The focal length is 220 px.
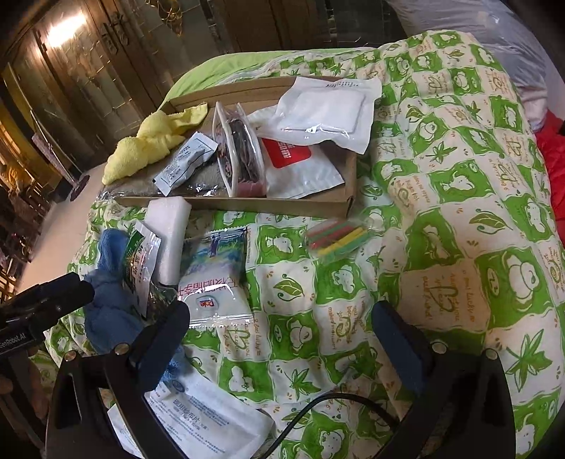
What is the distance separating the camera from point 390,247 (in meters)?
0.14

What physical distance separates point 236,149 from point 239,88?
0.20m

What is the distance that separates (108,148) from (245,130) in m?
1.99

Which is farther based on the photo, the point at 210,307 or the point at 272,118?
the point at 272,118

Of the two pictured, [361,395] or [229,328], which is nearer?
[361,395]

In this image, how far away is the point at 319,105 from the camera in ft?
0.62

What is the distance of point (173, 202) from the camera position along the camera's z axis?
0.18 meters

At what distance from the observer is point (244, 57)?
0.31m

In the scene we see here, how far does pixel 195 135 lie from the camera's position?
0.781 feet

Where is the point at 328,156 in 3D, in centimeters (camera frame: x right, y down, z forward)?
(4.8, -7.9, 19.9)

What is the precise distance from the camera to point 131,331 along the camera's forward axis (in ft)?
0.48

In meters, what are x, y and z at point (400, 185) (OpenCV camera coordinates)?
(0.086, -0.038, 0.136)

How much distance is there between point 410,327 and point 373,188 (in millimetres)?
147

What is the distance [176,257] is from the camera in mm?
170

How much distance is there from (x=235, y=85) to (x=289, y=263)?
0.28m

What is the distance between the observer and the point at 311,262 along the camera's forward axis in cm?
16.6

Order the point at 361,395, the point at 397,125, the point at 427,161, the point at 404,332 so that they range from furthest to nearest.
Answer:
the point at 397,125, the point at 427,161, the point at 361,395, the point at 404,332
